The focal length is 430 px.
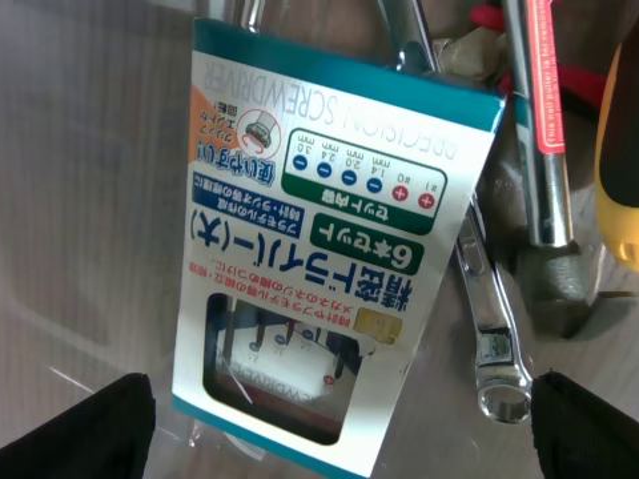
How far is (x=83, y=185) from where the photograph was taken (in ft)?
0.601

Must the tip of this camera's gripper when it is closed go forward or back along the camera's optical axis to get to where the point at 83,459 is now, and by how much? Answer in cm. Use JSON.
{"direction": "back", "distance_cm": 2.5}

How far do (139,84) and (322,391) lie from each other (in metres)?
0.125

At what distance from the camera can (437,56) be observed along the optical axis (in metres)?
0.116

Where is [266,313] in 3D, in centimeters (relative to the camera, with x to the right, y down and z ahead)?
(-1.4, 2.1, 12.4)

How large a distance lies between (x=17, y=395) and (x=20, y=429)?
23 mm

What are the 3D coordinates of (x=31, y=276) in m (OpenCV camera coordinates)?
(-0.132, 0.017, 0.209)

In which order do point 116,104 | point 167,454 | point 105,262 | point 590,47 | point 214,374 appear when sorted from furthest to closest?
point 167,454
point 105,262
point 116,104
point 214,374
point 590,47

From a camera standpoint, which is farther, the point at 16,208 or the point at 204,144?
the point at 16,208

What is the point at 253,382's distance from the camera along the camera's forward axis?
0.138 metres

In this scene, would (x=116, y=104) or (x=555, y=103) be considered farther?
(x=116, y=104)

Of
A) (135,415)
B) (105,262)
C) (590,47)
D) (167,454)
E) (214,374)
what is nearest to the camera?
(135,415)

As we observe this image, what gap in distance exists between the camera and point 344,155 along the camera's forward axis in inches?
3.92

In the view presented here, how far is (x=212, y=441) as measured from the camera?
202mm

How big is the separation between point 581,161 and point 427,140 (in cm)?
5.8

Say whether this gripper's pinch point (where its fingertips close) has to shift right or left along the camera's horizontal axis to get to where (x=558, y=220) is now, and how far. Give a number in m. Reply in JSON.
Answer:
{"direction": "right", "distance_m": 0.049}

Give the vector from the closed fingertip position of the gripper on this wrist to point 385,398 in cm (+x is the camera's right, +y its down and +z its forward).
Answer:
(1.2, 1.2, 2.9)

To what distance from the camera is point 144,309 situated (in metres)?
0.192

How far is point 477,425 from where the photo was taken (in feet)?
0.509

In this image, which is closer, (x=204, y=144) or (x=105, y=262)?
(x=204, y=144)

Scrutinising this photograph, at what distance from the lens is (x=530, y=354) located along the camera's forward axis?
0.141m

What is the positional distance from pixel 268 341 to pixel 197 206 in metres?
0.044

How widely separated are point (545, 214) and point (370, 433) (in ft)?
0.268

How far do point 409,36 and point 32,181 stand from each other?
0.547 feet

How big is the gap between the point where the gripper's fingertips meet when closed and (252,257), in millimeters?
44

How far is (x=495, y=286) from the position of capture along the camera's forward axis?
129 mm

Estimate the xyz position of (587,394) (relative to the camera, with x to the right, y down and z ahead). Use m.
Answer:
(0.050, 0.029, 0.077)
